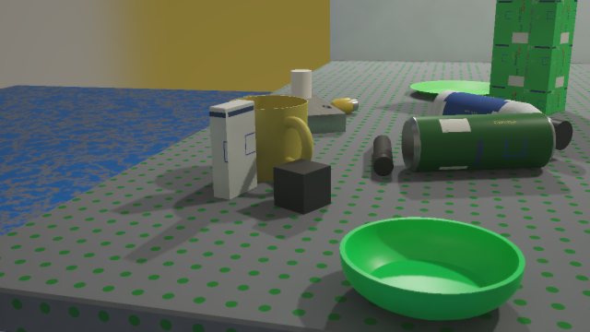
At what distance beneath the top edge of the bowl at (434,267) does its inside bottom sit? approx. 2 cm
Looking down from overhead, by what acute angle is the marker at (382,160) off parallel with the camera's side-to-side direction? approx. 82 deg
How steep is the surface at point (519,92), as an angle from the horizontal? approx. 90 deg
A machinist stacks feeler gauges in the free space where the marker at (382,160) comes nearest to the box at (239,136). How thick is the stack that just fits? approx. 11 cm
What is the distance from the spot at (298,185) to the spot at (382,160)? approx. 12 cm
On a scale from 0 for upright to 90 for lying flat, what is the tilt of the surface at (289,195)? approx. 0 deg
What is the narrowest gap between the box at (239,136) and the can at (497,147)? approx. 14 cm
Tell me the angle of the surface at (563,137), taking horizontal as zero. approx. 90 deg
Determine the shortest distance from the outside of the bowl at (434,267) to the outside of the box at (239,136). approx. 16 cm
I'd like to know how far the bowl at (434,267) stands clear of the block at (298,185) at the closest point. approx. 9 cm
